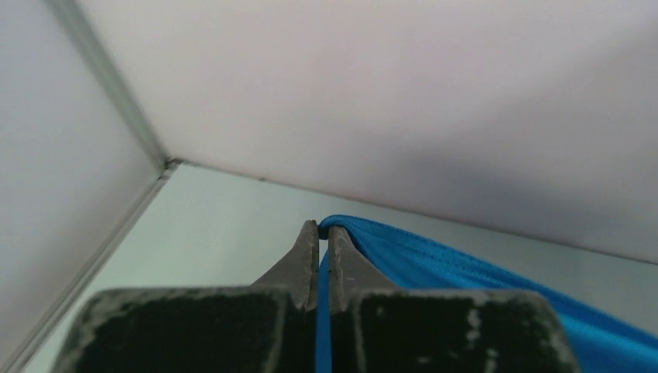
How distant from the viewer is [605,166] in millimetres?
465

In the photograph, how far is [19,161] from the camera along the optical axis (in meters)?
0.508

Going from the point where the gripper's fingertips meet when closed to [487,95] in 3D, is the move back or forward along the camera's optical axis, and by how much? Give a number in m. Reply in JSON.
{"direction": "forward", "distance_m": 0.287}

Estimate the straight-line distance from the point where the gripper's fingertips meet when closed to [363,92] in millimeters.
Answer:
374

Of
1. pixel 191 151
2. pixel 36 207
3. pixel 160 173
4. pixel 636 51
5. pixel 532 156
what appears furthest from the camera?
pixel 160 173

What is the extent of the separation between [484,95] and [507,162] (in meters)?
0.128

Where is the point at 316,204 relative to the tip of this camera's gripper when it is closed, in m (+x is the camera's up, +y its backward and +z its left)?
(-0.016, -0.528, 0.026)

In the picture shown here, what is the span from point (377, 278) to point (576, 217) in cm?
61.7

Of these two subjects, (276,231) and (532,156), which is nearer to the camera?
(532,156)

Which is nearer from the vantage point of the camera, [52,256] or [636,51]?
[636,51]

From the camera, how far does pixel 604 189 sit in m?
0.495

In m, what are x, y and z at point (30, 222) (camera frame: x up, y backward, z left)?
(-0.057, -0.543, 0.493)

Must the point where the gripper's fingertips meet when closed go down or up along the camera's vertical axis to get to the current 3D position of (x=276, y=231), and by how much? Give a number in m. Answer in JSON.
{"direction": "down", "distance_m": 0.065}

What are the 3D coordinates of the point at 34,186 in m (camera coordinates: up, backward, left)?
(0.003, -0.536, 0.481)

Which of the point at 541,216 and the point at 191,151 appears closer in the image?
the point at 541,216

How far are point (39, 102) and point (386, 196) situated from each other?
596 millimetres

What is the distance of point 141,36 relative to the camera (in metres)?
0.524

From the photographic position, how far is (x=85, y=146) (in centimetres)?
60.6

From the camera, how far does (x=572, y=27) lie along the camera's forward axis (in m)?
0.351

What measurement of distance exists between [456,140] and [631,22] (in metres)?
0.223

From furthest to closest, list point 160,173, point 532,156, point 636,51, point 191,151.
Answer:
1. point 160,173
2. point 191,151
3. point 532,156
4. point 636,51

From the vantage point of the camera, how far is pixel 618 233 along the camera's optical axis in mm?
553

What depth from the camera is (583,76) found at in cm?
38.5

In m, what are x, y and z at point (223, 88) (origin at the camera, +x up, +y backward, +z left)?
(0.167, -0.556, 0.180)

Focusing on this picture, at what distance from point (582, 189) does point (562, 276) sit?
16.6 centimetres

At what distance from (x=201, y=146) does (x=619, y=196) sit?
0.742 m

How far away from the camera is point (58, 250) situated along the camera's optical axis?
1.959 feet
